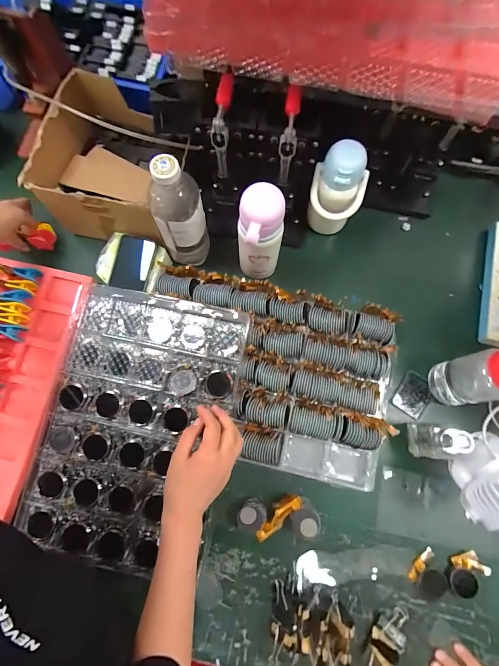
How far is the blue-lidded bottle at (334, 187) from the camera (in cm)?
59.3
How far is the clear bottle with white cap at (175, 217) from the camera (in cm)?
56.1
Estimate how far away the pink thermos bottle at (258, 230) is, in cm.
54.9
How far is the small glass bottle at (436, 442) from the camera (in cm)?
53.0
